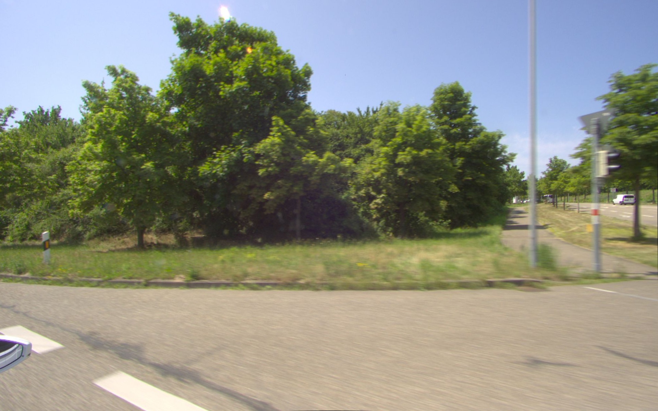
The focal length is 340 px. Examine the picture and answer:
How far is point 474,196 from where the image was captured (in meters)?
24.5

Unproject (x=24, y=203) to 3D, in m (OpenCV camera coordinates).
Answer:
(-20.94, -0.52, 23.11)

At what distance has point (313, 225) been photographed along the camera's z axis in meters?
18.8

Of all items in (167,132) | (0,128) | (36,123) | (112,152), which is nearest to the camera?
(112,152)

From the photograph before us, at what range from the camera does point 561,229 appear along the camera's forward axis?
2202 cm

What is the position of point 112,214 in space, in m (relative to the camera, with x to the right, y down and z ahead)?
(-8.92, 0.12, 13.83)

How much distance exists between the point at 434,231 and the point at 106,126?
18676 mm

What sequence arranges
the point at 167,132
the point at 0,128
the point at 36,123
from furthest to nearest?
the point at 36,123, the point at 0,128, the point at 167,132

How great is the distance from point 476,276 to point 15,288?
31.9 ft

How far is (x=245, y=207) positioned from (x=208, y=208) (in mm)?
3210

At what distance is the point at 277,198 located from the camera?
48.0 ft

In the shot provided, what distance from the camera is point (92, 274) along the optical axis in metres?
7.74

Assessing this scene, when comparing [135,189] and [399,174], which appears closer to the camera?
[135,189]

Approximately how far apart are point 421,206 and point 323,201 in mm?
6626

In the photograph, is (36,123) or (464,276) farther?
(36,123)

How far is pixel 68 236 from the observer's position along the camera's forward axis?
19.2m

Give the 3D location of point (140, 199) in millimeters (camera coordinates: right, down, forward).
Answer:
(-7498, -471, 13366)

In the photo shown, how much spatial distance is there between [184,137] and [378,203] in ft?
34.6

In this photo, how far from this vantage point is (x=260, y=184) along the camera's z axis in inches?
589

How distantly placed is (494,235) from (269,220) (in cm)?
1198

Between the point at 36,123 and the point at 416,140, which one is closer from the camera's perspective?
the point at 416,140

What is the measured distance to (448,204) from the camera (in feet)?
79.7

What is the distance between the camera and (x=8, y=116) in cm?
1768
